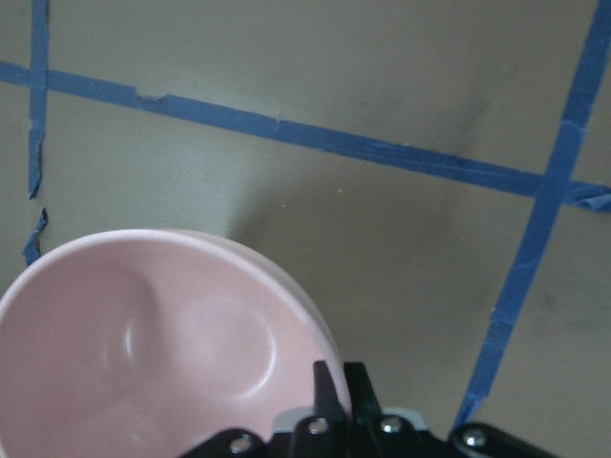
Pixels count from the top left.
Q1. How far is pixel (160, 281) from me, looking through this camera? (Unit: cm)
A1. 19 centimeters

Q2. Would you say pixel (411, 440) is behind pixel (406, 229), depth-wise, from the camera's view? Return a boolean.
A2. false

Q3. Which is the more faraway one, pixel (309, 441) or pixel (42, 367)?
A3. pixel (42, 367)

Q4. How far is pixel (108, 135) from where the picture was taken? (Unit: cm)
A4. 22 centimeters

